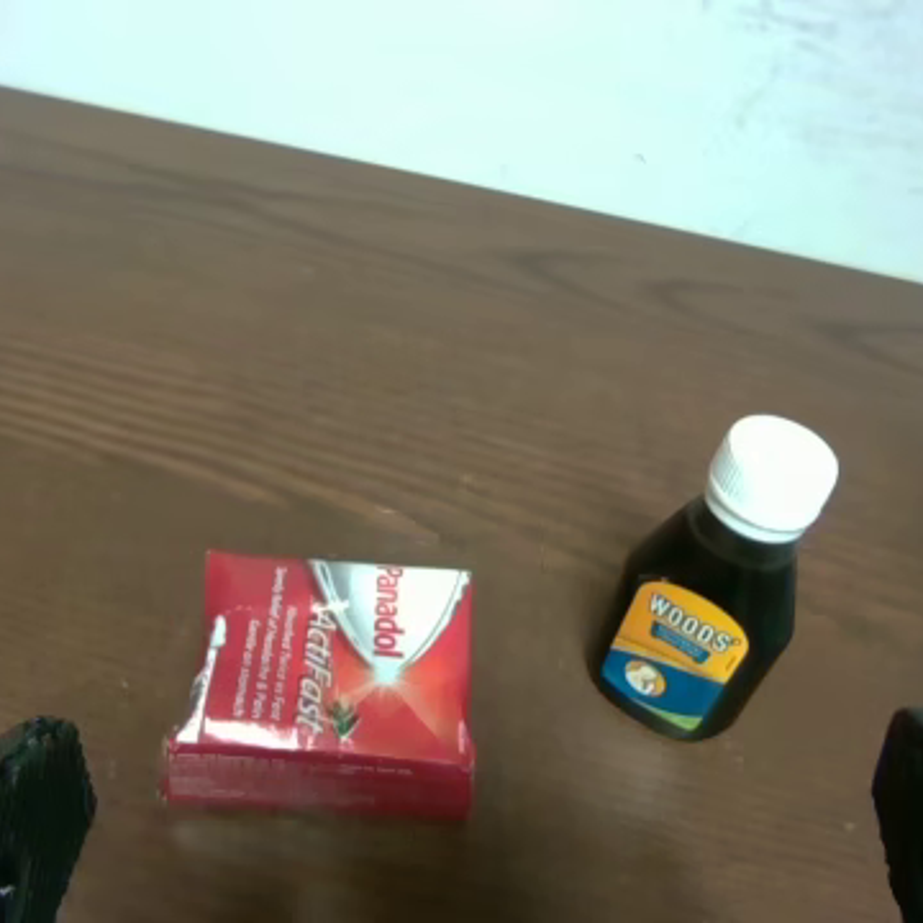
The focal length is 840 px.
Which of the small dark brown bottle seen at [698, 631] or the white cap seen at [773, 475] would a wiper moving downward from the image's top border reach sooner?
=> The white cap
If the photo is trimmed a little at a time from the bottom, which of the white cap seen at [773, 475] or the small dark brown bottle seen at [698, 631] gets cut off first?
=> The small dark brown bottle
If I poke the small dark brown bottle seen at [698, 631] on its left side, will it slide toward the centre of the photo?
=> No
